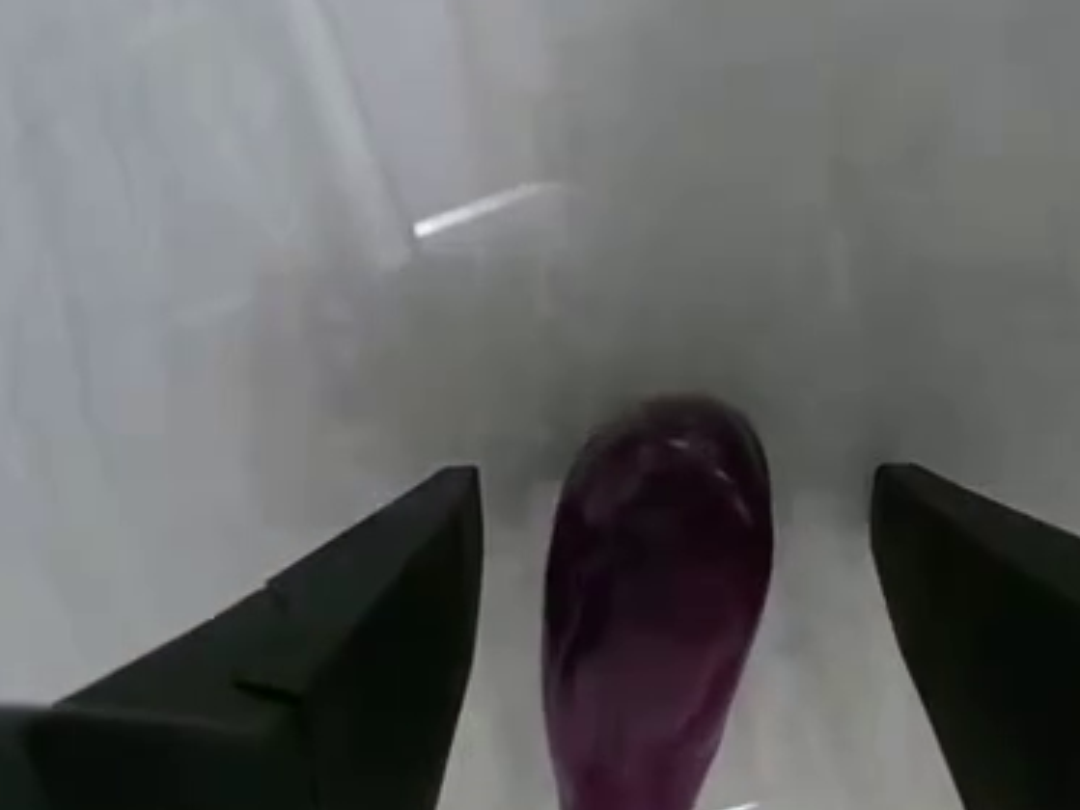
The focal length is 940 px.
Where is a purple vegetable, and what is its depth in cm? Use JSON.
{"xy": [658, 614], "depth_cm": 9.1}
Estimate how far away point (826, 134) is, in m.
0.10
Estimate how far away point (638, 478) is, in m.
0.09
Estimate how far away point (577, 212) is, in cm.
10.1
